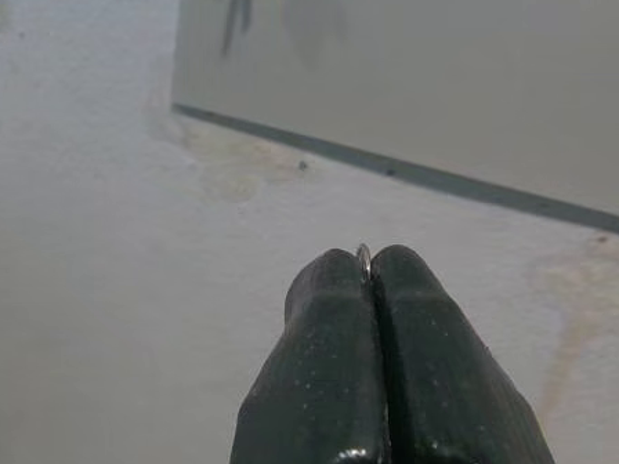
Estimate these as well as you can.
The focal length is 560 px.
Prompt: closer one? pixel 368,171 / pixel 43,100
Response: pixel 368,171

Prompt: distance from camera to pixel 466,199? In centimetres, please.
Response: About 30.0 centimetres from the camera.

Prompt: distance from camera to pixel 469,187? In centimetres, please.
Response: It's roughly 29.7 centimetres from the lens.

Prompt: distance camera pixel 181,134
In centimetres, please.
Response: 35.3 centimetres or so.

Prompt: What's the z-distance of pixel 400,145 from the camera? In centimetres, please.
Response: Approximately 30.3 centimetres.

Prompt: How far away from the viewer does pixel 603,149 sit? In centimetres, please.
Response: I'd say 26.7 centimetres.

